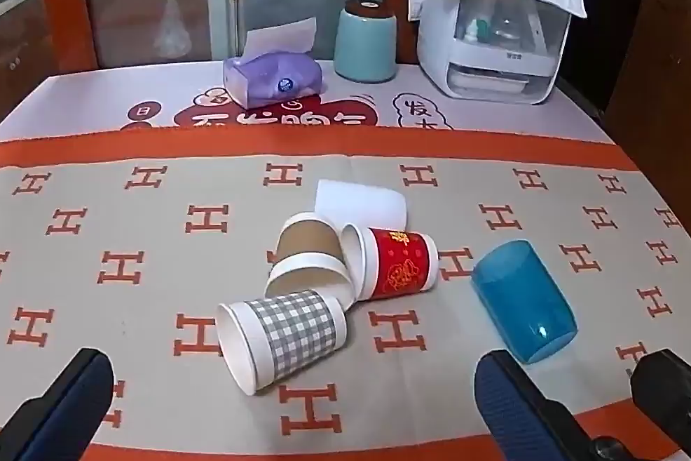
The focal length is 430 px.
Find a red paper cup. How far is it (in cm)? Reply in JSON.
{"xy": [390, 264], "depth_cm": 35.0}
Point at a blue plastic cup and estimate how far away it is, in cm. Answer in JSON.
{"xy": [526, 305], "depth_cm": 32.7}
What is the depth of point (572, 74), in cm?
240.0
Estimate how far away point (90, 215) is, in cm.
46.4
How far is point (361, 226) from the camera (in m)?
0.363
